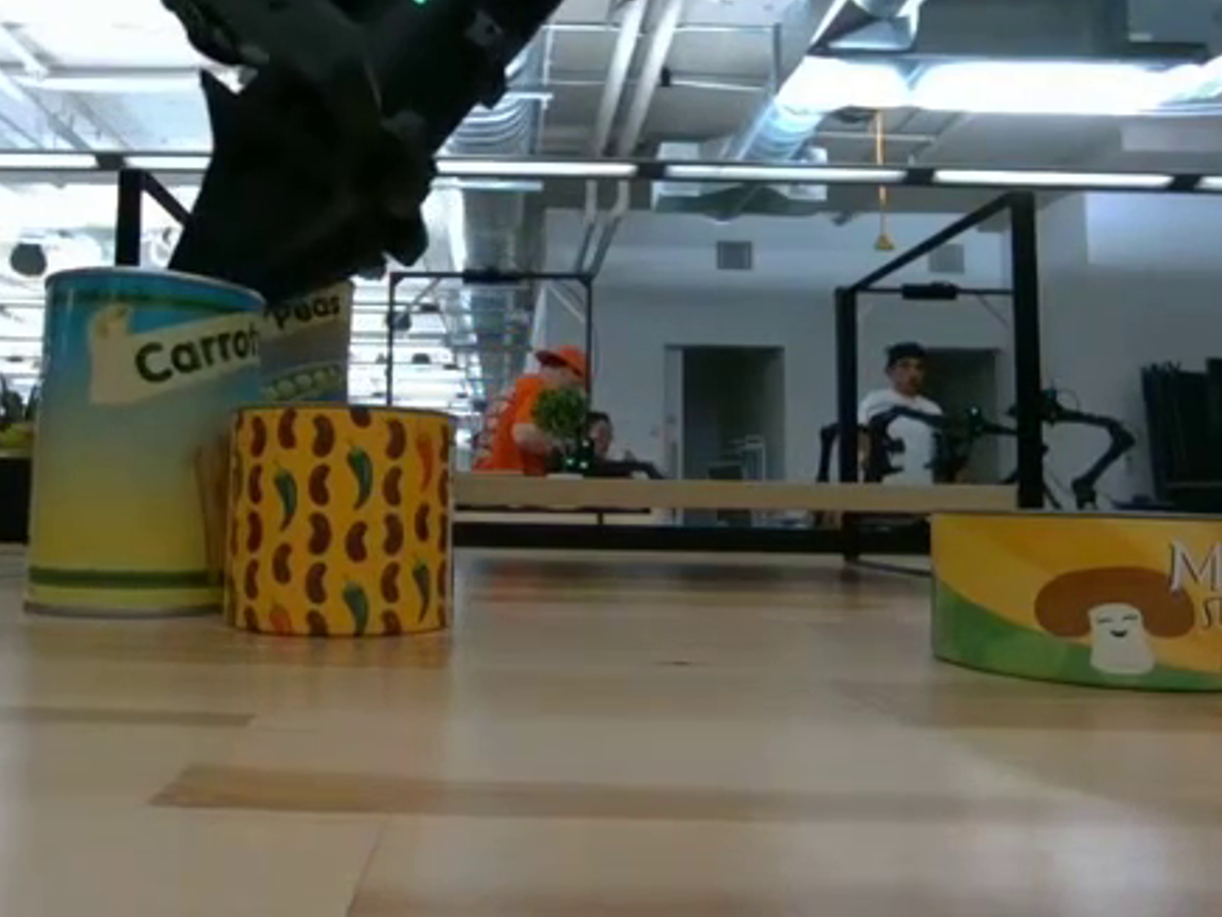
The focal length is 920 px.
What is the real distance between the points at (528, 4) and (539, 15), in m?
0.010
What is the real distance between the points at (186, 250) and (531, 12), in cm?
14.5
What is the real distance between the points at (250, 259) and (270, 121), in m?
0.044
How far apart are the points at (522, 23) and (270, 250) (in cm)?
12.1
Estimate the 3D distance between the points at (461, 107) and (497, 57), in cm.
2.1
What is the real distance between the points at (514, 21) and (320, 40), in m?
0.106
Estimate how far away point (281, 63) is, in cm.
23.3
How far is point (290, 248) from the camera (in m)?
0.297
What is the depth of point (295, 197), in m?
0.286
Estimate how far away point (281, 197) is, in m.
0.291
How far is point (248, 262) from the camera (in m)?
0.293
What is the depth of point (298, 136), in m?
0.272
